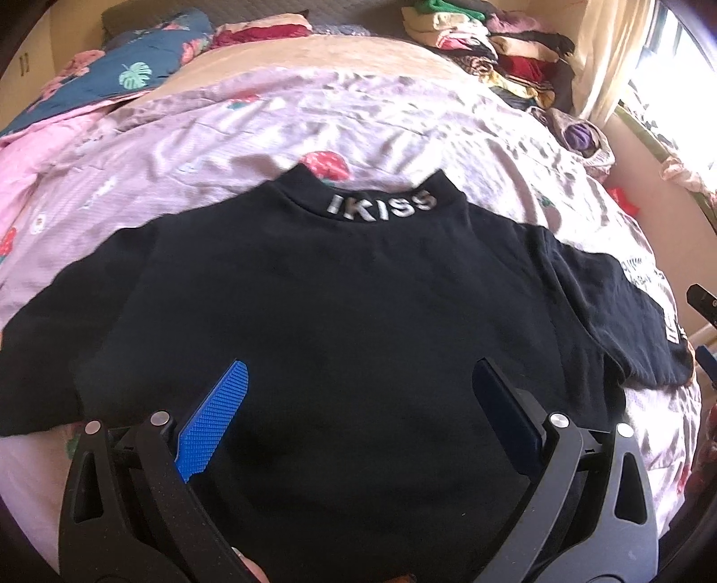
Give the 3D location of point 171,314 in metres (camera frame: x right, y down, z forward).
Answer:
(-0.119, 0.018, 0.147)

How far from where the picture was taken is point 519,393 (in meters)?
0.080

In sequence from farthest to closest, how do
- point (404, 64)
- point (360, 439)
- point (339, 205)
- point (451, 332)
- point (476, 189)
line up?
point (404, 64)
point (476, 189)
point (339, 205)
point (451, 332)
point (360, 439)

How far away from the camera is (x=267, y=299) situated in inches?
6.38

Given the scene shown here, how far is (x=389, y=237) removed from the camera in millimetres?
203

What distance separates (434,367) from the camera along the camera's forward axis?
155mm

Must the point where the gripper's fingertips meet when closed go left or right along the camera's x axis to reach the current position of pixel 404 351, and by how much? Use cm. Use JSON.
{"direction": "right", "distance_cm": 2.8}

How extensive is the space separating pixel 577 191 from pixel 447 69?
70.2 centimetres

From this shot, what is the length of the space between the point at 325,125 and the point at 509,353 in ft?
1.046

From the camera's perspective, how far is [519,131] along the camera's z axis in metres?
0.413

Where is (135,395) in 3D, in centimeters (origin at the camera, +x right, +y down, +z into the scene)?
(-13.3, 6.6, 11.4)

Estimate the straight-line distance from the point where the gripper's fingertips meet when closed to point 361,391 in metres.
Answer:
0.024

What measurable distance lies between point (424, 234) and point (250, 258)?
5.10 inches

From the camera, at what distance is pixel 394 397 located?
0.142m

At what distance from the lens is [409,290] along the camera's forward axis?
180 millimetres

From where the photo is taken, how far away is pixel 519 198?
0.273 m

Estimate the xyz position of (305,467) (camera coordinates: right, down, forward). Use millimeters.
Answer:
(-26, 91, 116)

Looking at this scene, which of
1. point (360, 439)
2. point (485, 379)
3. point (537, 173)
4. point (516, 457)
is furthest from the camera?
point (537, 173)

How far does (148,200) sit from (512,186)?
0.408 m

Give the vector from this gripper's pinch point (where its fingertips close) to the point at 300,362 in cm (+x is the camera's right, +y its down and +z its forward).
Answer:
(-3.1, 0.7, 1.5)

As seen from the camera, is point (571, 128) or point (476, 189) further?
point (571, 128)

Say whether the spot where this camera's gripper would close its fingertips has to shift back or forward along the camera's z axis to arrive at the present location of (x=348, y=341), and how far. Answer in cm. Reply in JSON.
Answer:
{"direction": "forward", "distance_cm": 2.5}

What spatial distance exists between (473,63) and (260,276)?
1.477 m

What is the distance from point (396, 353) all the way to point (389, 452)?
5.8cm

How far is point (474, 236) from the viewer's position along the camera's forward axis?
21.7 cm

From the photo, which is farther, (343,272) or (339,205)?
(339,205)
